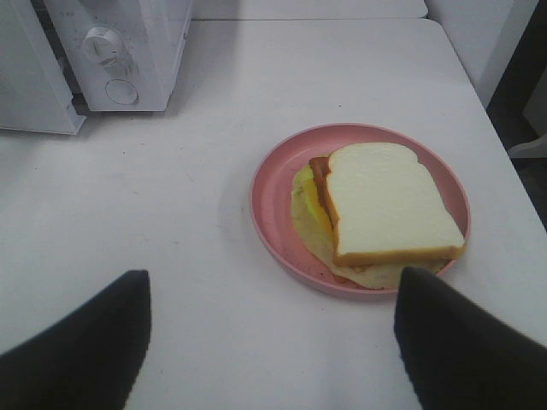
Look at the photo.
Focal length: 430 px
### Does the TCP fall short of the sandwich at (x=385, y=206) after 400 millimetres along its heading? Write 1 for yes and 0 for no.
0

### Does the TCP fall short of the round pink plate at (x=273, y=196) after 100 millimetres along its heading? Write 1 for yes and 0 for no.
1

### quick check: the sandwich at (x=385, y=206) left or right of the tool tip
Right, no doubt.

